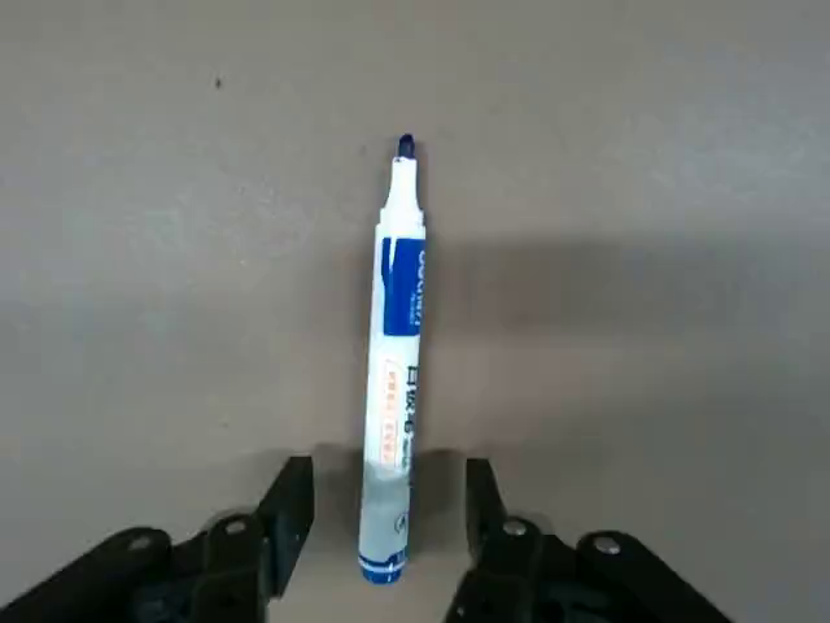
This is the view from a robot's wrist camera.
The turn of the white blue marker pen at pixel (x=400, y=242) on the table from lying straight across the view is 86°.
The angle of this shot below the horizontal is 84°.
